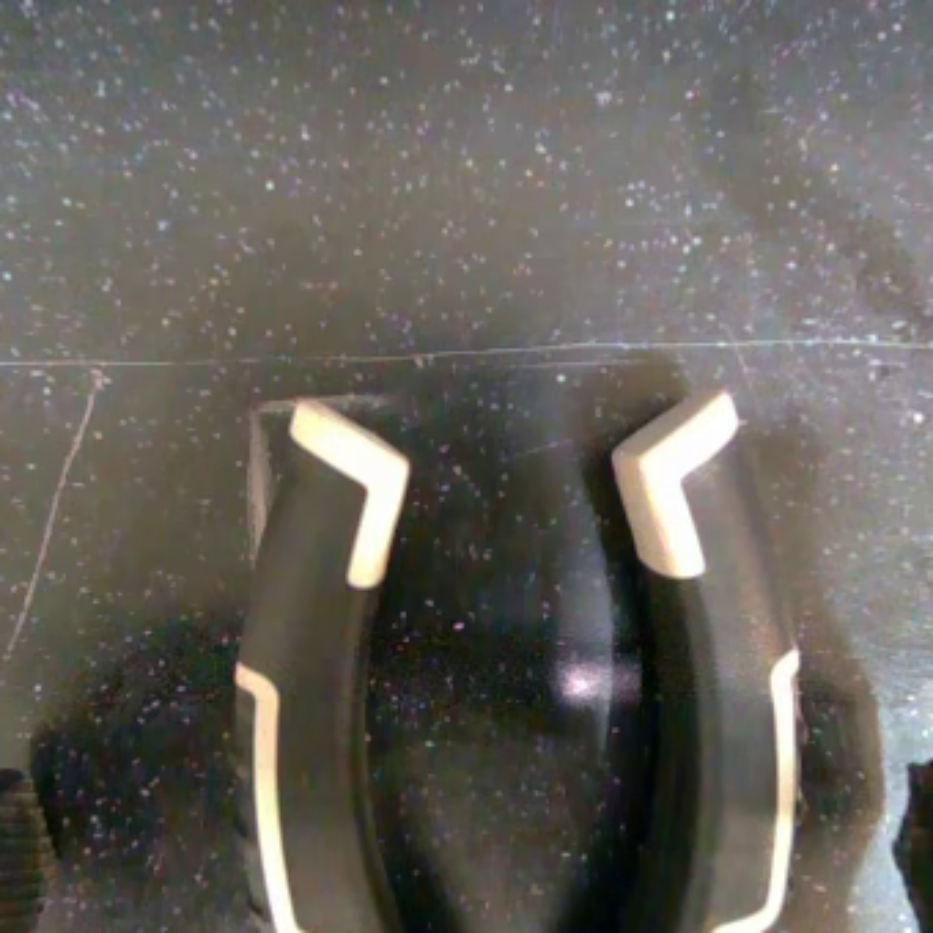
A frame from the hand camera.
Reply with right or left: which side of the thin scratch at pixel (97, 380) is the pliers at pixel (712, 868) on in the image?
right
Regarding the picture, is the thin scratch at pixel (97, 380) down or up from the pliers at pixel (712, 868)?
up
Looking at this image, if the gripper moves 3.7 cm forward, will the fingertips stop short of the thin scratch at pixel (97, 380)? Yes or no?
no
